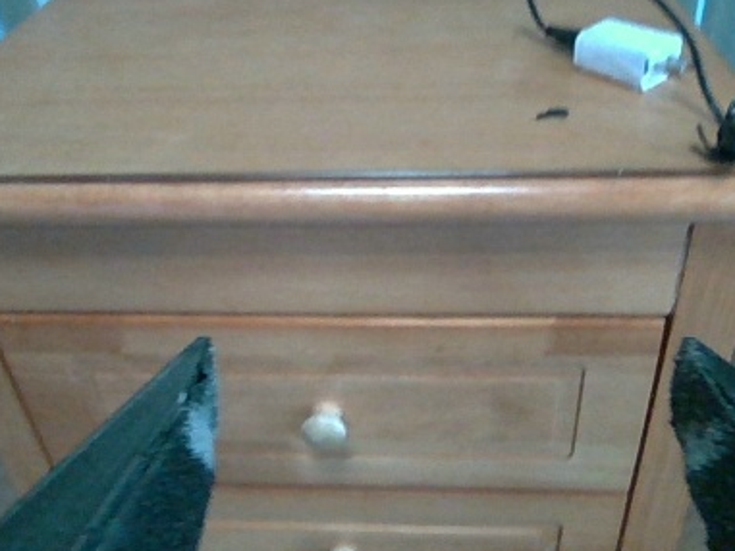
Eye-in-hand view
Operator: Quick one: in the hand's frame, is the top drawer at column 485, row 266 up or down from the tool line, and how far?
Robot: It's 159mm down in the gripper's frame.
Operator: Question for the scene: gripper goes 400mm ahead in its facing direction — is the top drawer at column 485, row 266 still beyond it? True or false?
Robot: false
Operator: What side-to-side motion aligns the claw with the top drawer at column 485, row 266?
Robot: My estimate is 50mm right.
